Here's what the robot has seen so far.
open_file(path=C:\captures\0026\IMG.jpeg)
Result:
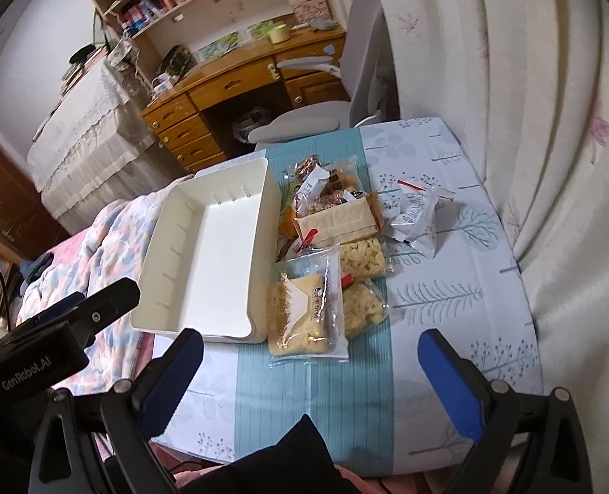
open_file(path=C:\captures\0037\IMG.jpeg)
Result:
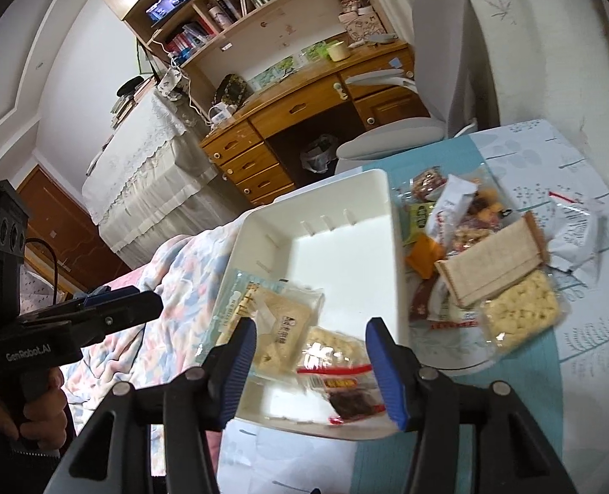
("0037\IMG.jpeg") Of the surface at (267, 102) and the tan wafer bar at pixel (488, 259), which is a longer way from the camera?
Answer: Looks like the surface at (267, 102).
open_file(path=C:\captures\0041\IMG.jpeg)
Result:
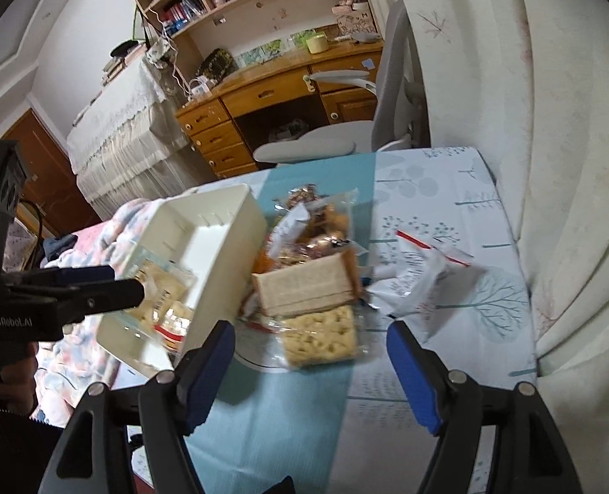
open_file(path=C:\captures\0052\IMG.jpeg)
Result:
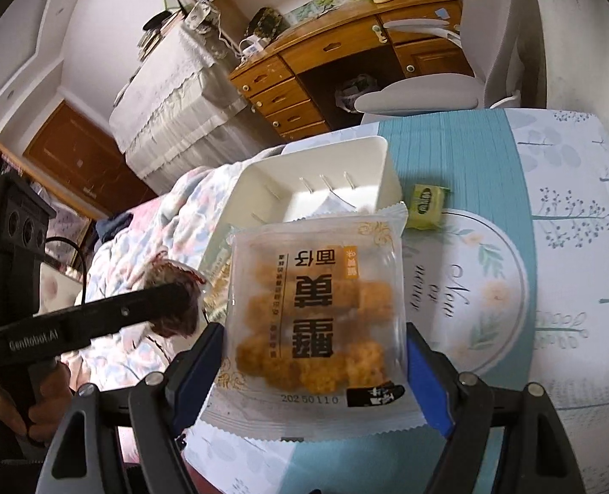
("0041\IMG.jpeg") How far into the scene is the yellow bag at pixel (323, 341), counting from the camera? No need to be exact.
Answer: Roughly 27 cm.
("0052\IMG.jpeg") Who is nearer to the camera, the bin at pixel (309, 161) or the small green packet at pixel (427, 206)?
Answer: The small green packet is closer.
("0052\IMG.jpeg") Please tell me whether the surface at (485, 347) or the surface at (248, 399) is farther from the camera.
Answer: The surface at (485, 347) is deeper.
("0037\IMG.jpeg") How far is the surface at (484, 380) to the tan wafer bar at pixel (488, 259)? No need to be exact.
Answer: ~12 cm
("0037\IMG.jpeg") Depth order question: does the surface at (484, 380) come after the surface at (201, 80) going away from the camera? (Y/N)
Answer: N
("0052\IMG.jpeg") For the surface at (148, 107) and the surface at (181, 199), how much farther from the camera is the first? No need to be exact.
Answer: It's 42 cm deeper.
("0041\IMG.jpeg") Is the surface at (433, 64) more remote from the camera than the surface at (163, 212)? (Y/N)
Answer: N
